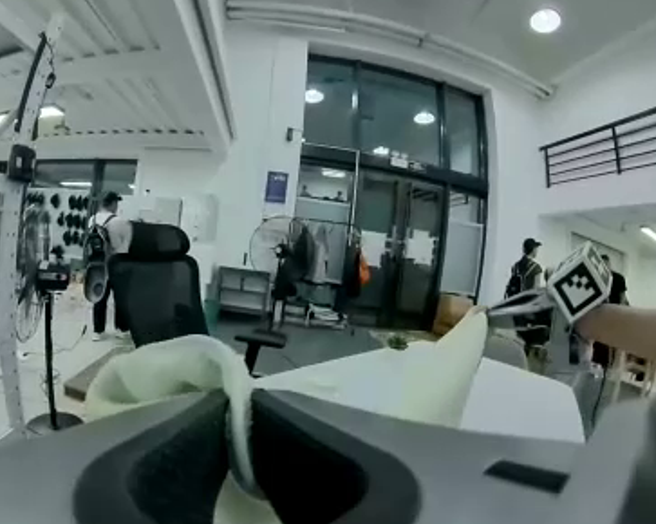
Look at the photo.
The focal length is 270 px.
Let me know the depth of point (123, 318).
[1] 0.37 metres
[2] 0.75 metres

2

How far apart, point to point, are point (123, 318) and point (351, 320)?
[1] 3.70 metres
[2] 5.29 metres

1

Work out which of point (243, 233) and point (134, 49) is closer to the camera.
[1] point (134, 49)
[2] point (243, 233)

1

Which is the more distant of point (376, 205) and point (217, 167)?
[1] point (217, 167)
[2] point (376, 205)

2

depth from camera for point (351, 320)
[1] 7.76 metres
[2] 26.14 metres
[3] 4.23 metres
[4] 14.25 metres

3

Find the depth of point (447, 76).
[1] 2.09 metres
[2] 9.04 metres
[3] 4.35 metres

3

